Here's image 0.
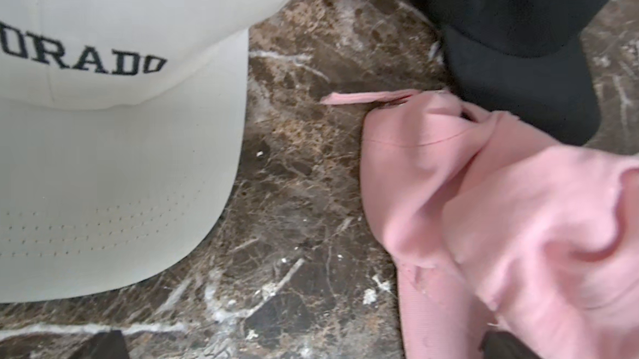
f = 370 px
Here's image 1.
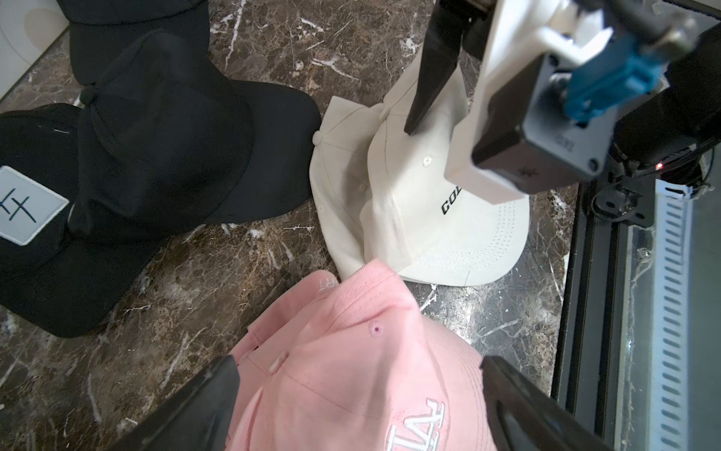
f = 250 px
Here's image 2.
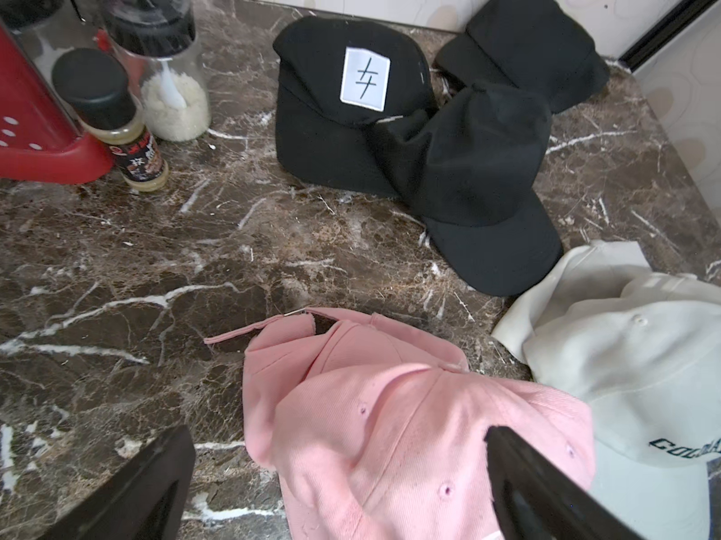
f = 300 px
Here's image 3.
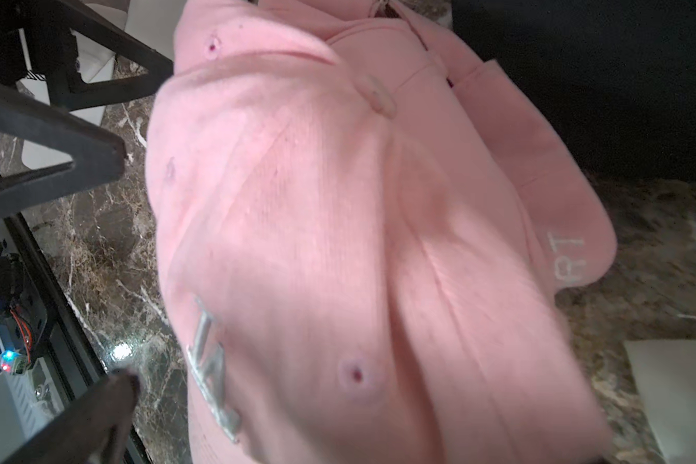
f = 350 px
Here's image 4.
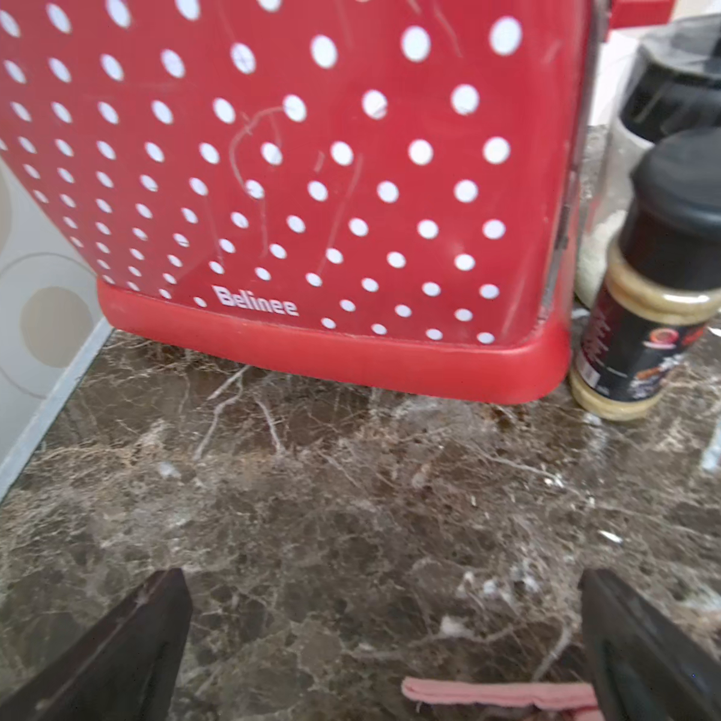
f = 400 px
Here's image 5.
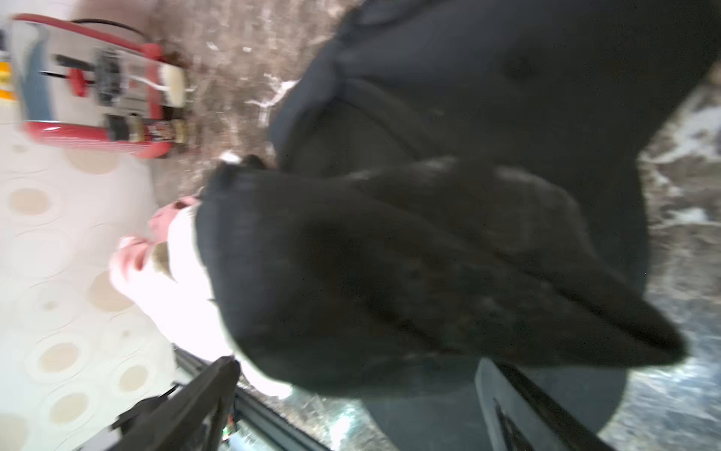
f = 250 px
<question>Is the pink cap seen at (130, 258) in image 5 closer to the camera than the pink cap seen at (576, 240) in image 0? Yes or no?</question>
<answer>no</answer>
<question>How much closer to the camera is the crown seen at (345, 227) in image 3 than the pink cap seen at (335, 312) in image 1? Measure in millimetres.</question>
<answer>76 mm</answer>
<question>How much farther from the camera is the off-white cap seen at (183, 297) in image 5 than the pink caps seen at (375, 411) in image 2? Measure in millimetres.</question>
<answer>78 mm</answer>
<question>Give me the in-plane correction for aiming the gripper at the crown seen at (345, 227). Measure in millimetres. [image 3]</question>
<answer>right 8 mm, up 48 mm</answer>
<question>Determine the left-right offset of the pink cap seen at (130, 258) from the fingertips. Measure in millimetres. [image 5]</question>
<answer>left 313 mm</answer>
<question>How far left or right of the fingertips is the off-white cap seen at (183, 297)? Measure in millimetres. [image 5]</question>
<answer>left 166 mm</answer>
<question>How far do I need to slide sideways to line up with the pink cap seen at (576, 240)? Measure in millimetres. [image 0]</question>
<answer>right 116 mm</answer>
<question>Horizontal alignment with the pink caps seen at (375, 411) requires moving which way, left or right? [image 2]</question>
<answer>right</answer>
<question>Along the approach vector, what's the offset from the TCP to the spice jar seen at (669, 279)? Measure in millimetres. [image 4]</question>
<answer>54 mm</answer>
